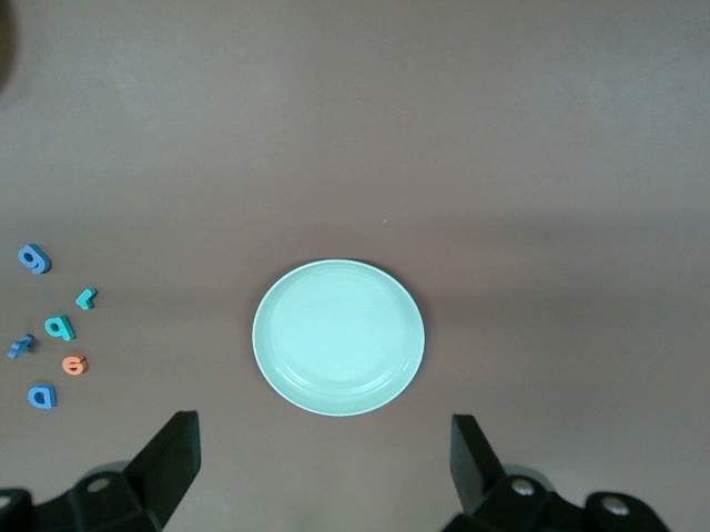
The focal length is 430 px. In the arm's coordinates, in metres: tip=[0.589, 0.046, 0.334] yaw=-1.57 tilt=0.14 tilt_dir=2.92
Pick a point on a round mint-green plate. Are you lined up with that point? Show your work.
Round mint-green plate: pixel (338, 331)
Going straight down, the gripper lands at: (354, 245)
Error right in the image ≈ -0.020 m
Error up in the image ≈ -0.105 m
Image right, in the arm's axes = (cos(yaw), sin(yaw)) = (cos(-1.57), sin(-1.57)) = (0.001, -1.000)
Image up, in the arm's axes = (-sin(yaw), cos(yaw)) = (1.000, 0.001)
Move = error right · image right + error up · image up = -0.020 · (0.001, -1.000) + (-0.105) · (1.000, 0.001) = (-0.105, 0.020) m
Goal = tip + move = (0.589, 0.046) + (-0.105, 0.020) = (0.484, 0.066) m
Length of the move = √((-0.105)² + 0.020²) = 0.107 m
Lined up (within 0.02 m)? 0.107 ≥ 0.02, so no
